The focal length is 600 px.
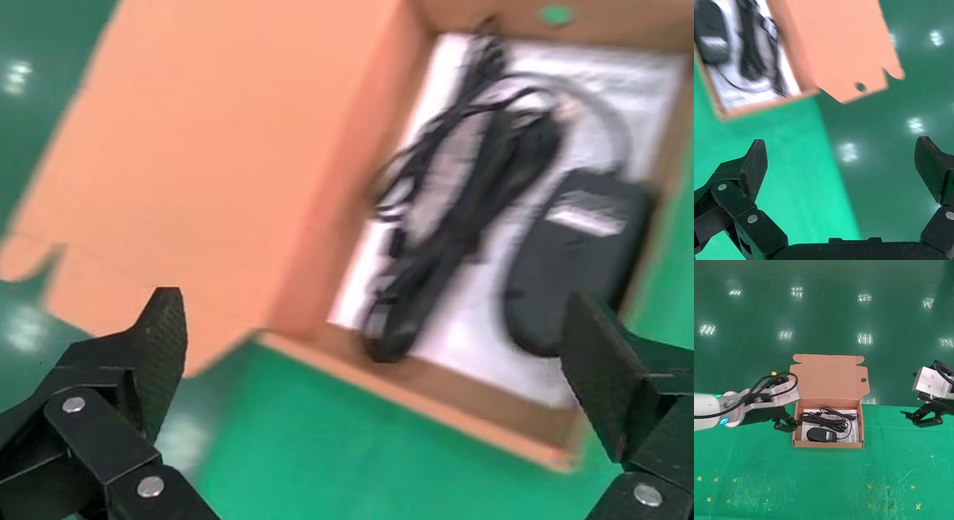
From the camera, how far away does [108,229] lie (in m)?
0.423

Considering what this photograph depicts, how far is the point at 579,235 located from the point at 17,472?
0.883 feet

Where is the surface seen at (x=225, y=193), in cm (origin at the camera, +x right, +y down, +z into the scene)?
(-7.8, -4.2, 38.4)

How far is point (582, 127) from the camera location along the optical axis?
0.337 metres

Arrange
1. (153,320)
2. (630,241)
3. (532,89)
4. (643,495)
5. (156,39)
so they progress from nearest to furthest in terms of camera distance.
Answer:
(643,495) → (153,320) → (630,241) → (532,89) → (156,39)

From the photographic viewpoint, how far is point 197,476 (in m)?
0.384

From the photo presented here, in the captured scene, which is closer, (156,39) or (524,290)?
(524,290)

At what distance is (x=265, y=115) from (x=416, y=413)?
0.685ft

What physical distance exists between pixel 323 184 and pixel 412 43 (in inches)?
4.44

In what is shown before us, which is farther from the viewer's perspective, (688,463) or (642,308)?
(642,308)

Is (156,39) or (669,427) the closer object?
(669,427)

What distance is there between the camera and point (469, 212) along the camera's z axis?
34.3cm

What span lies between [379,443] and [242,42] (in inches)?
11.10

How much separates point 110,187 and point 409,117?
21.9 cm

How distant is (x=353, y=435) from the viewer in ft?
1.142

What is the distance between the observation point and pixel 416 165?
1.221ft

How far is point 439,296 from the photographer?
1.125 feet

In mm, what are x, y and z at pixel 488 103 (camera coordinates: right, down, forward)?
(85, -93, 360)

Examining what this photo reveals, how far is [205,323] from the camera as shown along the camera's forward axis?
1.180 ft

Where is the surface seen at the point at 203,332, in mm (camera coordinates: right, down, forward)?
(-86, 43, 358)

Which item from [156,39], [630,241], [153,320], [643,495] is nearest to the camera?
[643,495]

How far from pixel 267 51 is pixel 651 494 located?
37.7 centimetres

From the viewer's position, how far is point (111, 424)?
9.9 centimetres
